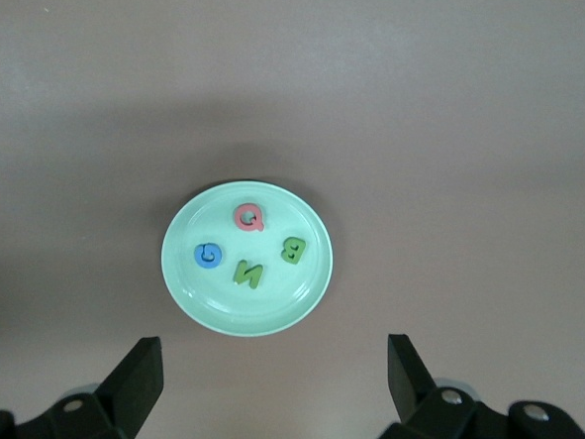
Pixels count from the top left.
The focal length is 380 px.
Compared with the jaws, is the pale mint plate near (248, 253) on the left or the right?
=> left
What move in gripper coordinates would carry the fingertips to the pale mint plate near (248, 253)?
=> Left: 49 mm, down: 37 mm, forward: 303 mm.
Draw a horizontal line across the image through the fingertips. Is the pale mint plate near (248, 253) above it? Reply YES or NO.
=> YES.
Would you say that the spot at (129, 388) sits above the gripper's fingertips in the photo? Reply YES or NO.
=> NO.
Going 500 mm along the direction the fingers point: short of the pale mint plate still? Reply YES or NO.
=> NO.
